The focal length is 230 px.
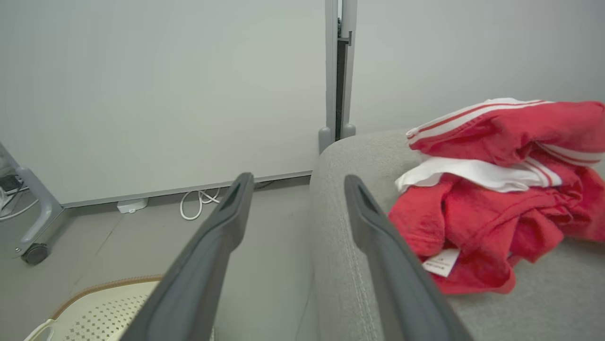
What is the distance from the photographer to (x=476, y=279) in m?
0.175

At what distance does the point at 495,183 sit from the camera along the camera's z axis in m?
0.185

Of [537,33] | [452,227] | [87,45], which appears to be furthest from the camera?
[537,33]

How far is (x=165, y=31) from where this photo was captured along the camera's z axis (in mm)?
522

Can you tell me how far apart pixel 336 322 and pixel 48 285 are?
2.779 feet

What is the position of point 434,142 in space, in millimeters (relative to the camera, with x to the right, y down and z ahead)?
(146, -29, 247)

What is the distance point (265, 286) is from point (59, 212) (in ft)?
2.542

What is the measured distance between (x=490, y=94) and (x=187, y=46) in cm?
88.8

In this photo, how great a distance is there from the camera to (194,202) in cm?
83.6

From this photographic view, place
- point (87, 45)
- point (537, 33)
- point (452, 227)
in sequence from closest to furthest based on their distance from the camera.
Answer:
1. point (452, 227)
2. point (87, 45)
3. point (537, 33)

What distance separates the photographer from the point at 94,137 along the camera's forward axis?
25.30 inches

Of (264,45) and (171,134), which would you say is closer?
(264,45)

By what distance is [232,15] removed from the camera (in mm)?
524

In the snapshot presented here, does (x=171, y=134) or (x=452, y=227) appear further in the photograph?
(x=171, y=134)

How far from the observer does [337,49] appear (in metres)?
0.602

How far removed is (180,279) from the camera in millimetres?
61

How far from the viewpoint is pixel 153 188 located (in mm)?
770

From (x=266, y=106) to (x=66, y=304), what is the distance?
0.607 m

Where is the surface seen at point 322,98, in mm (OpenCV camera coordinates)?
(65, -206, 667)

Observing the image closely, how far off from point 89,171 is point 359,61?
34.67 inches

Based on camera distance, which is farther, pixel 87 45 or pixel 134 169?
pixel 134 169

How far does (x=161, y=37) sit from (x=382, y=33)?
542 mm

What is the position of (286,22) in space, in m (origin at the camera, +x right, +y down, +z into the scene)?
(-0.032, -0.354, 0.545)
